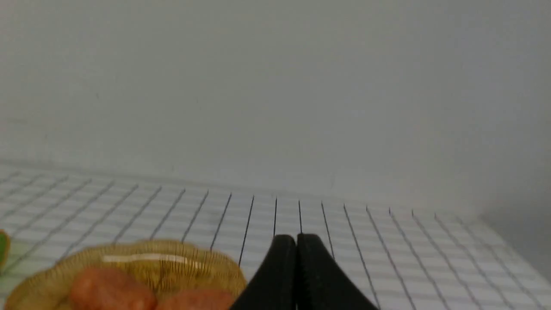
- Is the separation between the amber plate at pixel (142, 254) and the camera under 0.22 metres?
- No
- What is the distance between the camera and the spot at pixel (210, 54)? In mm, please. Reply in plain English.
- From the viewpoint of this photo, the spot at pixel (210, 54) is 691 millimetres away.
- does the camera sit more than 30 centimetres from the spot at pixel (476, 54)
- Yes
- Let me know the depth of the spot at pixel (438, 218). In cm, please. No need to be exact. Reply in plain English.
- The distance from the camera to the spot at pixel (438, 218) is 72 centimetres.
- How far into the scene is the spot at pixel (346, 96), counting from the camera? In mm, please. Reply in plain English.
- From the lens, the spot at pixel (346, 96) is about 691 millimetres away.
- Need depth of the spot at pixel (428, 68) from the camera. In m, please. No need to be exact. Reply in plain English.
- Relative to the camera, the spot at pixel (428, 68) sits at a depth of 0.66 metres.
